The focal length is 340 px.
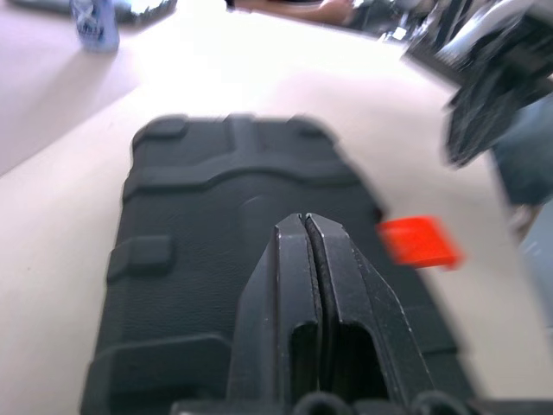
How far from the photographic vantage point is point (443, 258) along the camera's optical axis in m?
0.149

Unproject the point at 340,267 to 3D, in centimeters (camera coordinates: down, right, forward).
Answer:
(1.1, 1.2, 6.4)

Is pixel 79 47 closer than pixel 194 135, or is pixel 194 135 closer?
pixel 194 135

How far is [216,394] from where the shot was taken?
8.4 cm

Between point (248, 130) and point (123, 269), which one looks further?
point (248, 130)

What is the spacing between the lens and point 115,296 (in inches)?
4.46

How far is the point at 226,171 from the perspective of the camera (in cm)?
15.4

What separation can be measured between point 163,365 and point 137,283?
0.109 ft

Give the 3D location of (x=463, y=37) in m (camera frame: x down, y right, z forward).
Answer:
(-0.110, 0.122, 0.218)

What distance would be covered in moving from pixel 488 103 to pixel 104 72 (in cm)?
35.6

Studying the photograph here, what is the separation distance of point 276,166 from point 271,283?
0.407 feet

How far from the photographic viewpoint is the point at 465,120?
188 mm

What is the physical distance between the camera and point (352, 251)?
0.068 metres

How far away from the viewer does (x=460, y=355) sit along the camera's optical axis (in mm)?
117

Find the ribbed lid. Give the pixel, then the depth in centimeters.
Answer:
[198, 207], 13.8 centimeters

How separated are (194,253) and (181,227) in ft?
0.046

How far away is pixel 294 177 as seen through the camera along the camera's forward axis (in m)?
0.158

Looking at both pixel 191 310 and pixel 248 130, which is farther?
pixel 248 130
